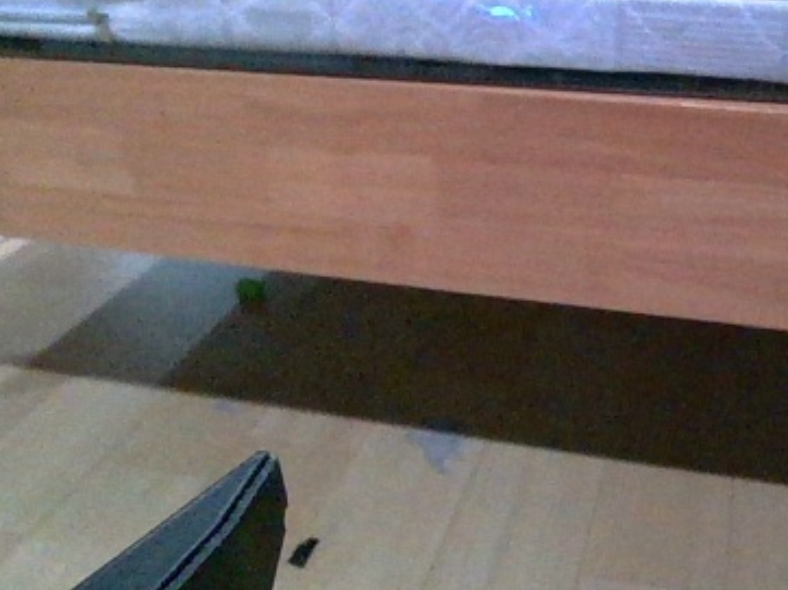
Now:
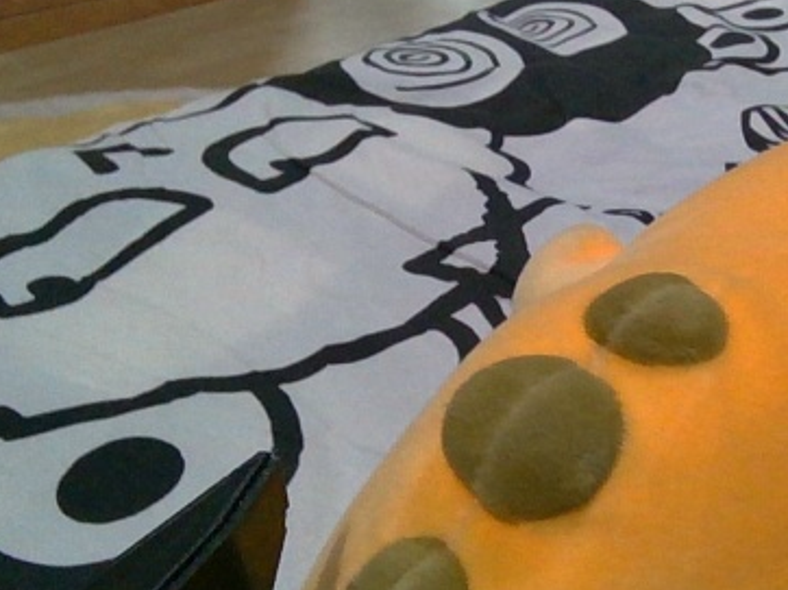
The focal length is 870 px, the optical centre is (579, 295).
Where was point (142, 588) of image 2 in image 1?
on the gripper
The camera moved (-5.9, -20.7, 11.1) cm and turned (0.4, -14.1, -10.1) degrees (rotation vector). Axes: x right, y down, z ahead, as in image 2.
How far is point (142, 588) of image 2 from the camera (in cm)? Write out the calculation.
Same point in image 1: it moves with the camera, so can't triangulate
Depth ≈ 7.7 cm
